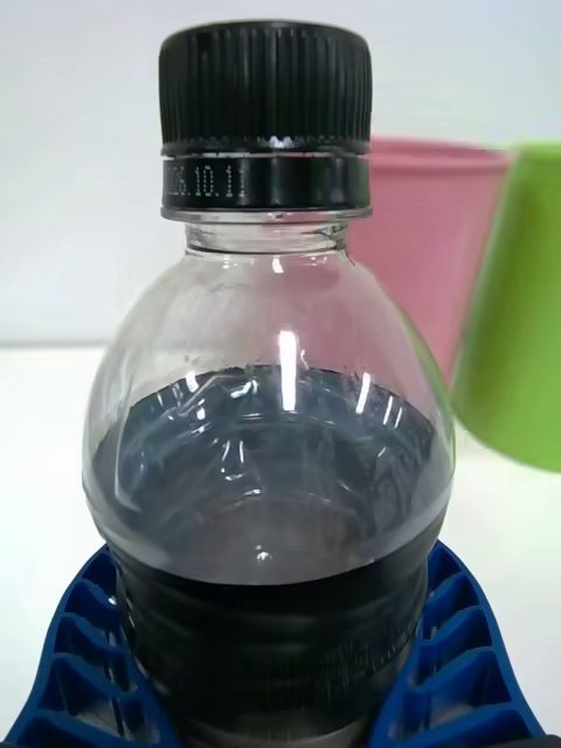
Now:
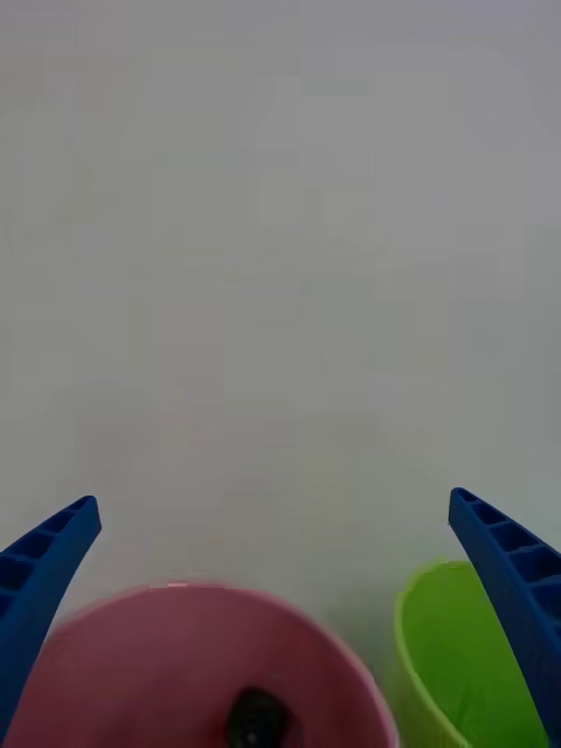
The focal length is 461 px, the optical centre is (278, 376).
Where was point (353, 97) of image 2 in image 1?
out of view
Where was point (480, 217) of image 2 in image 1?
out of view
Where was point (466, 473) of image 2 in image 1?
out of view
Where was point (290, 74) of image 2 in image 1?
out of view
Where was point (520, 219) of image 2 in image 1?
out of view
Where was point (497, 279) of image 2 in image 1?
out of view
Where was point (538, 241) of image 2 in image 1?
out of view
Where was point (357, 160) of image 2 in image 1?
out of view
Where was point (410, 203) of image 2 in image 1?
out of view
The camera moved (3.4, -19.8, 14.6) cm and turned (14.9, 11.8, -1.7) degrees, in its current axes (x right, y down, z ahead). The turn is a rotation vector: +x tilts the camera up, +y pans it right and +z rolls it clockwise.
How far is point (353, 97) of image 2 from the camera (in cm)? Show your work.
In image 1: out of view, so can't triangulate
Depth ≈ 27.8 cm
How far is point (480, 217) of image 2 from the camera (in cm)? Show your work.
In image 1: out of view, so can't triangulate
Depth ≈ 30.4 cm
